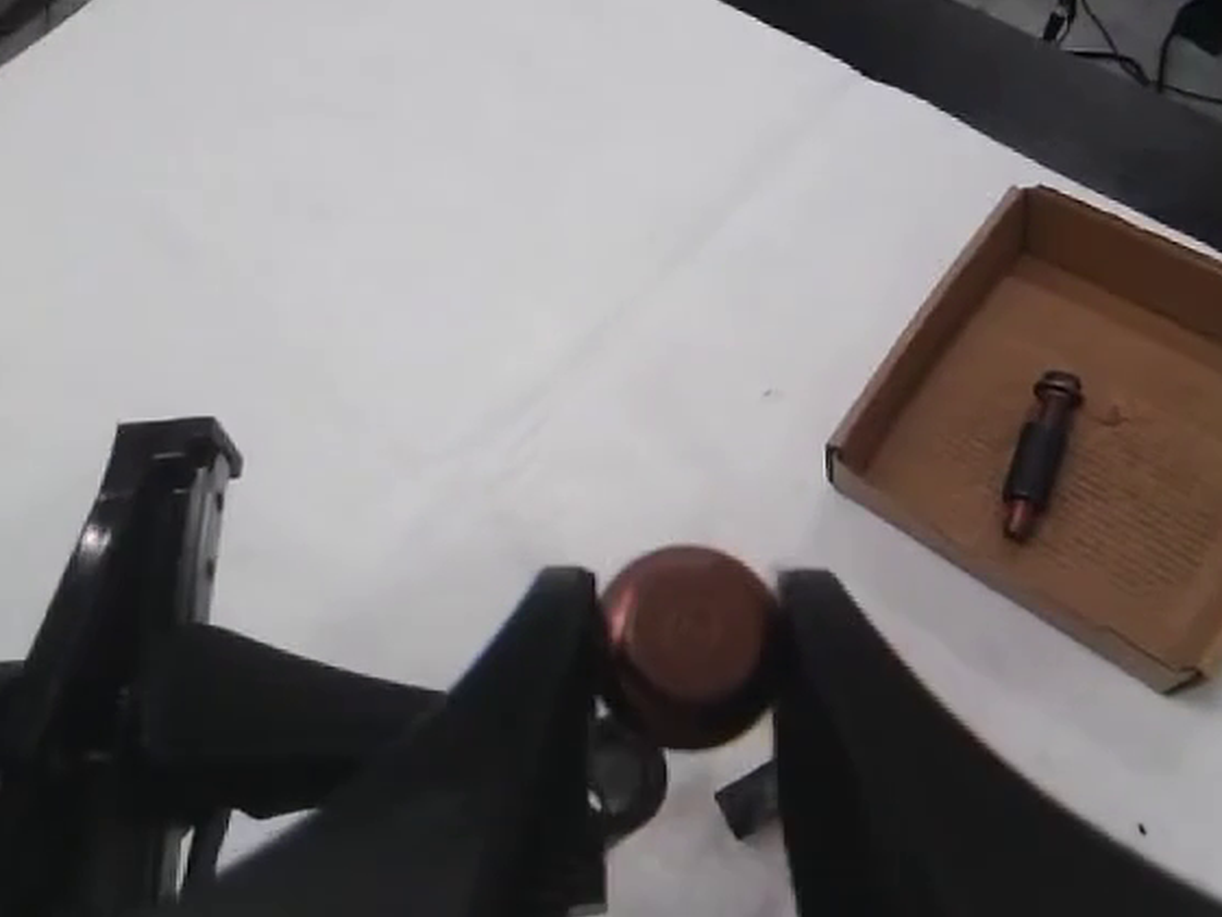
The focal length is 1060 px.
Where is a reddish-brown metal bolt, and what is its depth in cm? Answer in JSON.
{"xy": [687, 610], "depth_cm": 10.8}
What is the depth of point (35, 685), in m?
0.176
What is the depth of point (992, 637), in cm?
41.6
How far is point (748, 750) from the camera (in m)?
0.405
